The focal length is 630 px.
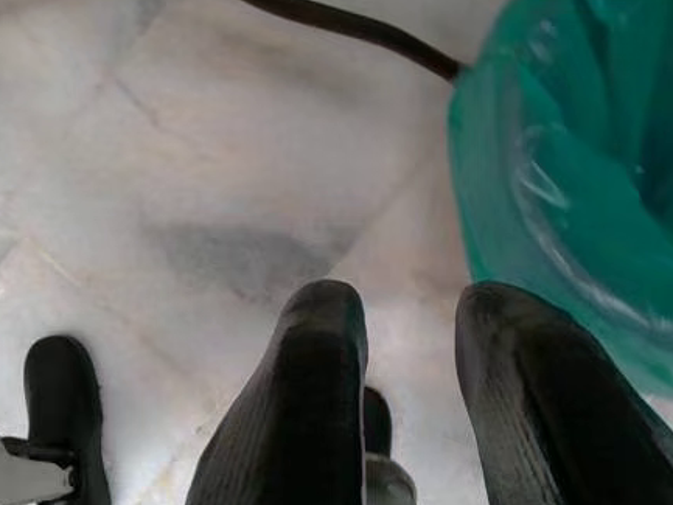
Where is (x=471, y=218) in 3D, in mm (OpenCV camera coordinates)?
(92, -23, 428)

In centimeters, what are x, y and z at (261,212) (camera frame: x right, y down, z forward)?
(-7.5, -4.0, 63.3)

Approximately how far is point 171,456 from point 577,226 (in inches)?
17.50

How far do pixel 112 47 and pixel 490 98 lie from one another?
17.57 inches

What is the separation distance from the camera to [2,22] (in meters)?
0.661

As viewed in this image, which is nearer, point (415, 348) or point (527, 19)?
point (527, 19)

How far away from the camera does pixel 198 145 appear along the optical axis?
2.105 feet

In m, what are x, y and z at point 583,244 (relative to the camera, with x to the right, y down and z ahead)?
(0.137, -0.004, 0.352)

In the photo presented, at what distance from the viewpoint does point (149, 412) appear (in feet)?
2.009

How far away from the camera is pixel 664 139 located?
504 mm

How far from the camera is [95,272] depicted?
24.73 inches

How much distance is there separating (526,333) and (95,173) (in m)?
0.633

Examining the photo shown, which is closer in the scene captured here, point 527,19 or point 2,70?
point 527,19

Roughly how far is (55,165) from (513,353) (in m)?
0.655

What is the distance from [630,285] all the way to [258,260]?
367mm

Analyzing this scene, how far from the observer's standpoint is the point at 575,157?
1.174 ft

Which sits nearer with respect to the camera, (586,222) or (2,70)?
(586,222)

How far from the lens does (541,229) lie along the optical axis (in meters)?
0.356

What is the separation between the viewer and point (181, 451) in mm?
608

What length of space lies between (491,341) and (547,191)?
0.295 m

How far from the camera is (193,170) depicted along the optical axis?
2.096ft
